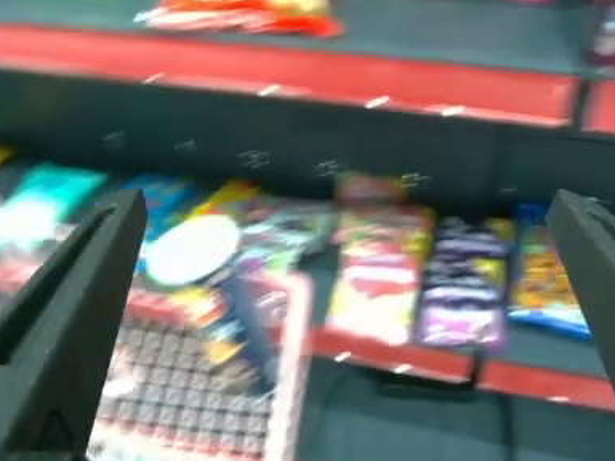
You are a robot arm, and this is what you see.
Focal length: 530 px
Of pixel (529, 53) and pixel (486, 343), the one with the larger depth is pixel (486, 343).
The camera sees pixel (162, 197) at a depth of 92.9 cm.
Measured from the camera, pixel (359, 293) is 76.6 cm away.
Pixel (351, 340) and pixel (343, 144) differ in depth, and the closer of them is pixel (351, 340).
